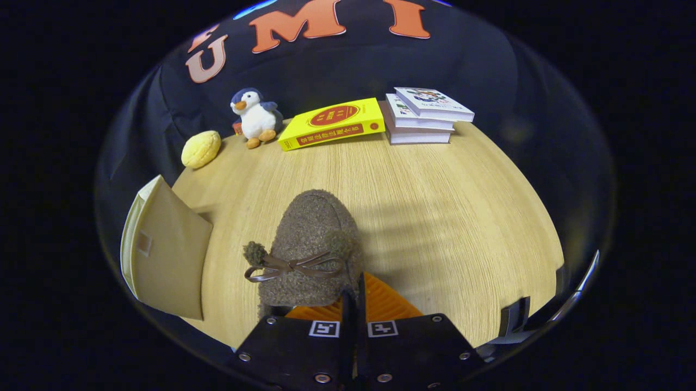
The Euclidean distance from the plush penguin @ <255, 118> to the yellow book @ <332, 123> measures 25.0 cm.
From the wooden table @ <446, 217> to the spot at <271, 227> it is 28.8 cm.
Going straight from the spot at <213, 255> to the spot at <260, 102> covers 47.9 cm.
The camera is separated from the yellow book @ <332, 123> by 37.1 cm.
